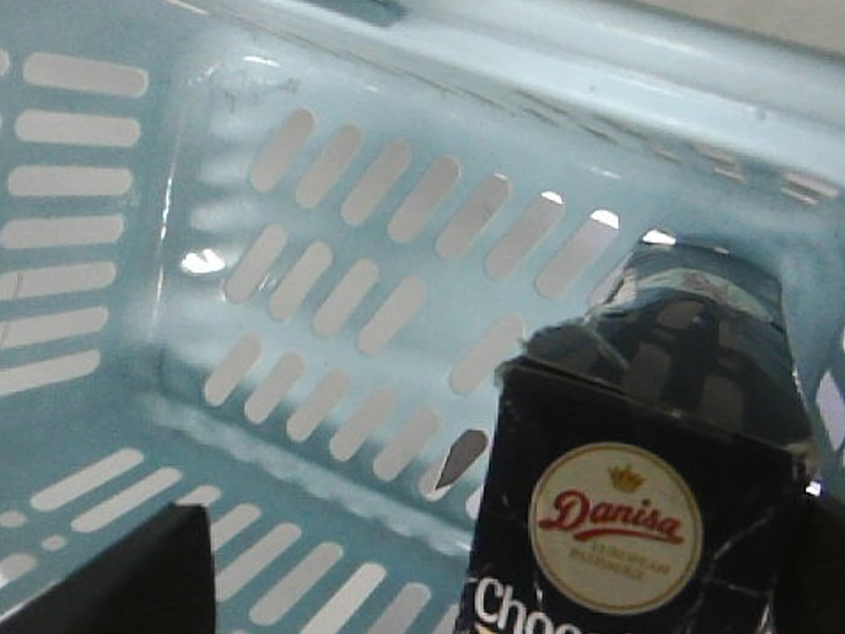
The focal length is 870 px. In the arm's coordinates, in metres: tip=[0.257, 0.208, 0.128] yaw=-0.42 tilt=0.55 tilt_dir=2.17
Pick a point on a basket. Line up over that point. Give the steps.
Basket: pixel (259, 197)
Where the gripper would land: (496, 551)
Error right in the image ≈ -0.169 m
Error up in the image ≈ 0.059 m
Image right, in the arm's axes = (cos(yaw), sin(yaw)) = (cos(-0.42), sin(-0.42)) = (0.913, -0.408)
Image up, in the arm's axes = (-sin(yaw), cos(yaw)) = (0.408, 0.913)
Move = error right × image right + error up × image up = -0.169 × (0.913, -0.408) + 0.059 × (0.408, 0.913) = (-0.130, 0.123) m
Goal = tip + move = (0.257, 0.208) + (-0.130, 0.123) = (0.127, 0.331) m
Distance to move = √((-0.130)² + 0.123²) = 0.179 m
Lined up before moving (within 0.02 m)? 0.179 ≥ 0.02, so no
